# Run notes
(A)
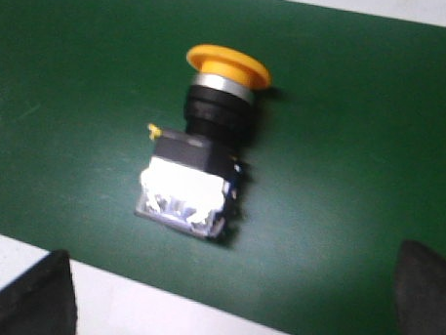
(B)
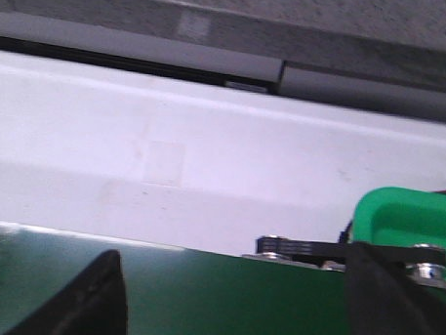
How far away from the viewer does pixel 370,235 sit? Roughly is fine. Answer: 347 millimeters
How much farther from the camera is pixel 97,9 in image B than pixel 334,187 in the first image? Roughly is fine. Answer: 156 millimeters
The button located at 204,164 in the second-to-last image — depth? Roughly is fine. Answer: 202 millimeters
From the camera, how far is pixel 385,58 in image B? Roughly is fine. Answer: 378 millimeters
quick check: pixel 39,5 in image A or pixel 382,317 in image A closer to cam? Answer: pixel 382,317 in image A
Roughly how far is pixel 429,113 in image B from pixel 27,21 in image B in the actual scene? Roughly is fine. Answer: 367 millimeters
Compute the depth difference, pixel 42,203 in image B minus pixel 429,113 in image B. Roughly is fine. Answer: -86 millimeters
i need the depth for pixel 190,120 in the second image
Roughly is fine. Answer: 421 millimeters
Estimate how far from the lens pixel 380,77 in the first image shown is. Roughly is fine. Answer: 223 millimeters
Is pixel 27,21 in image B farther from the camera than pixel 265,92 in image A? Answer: yes
